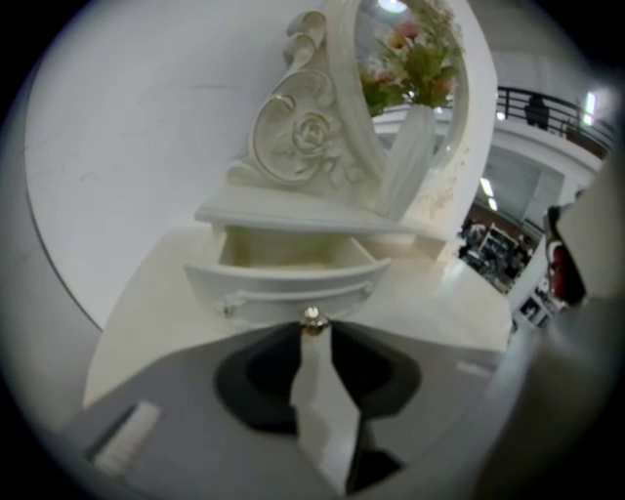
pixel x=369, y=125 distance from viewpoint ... 20 centimetres
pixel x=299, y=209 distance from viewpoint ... 16 centimetres
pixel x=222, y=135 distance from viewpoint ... 18 centimetres
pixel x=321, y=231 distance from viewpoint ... 15 centimetres
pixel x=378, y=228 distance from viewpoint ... 19 centimetres
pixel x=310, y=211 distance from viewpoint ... 17 centimetres
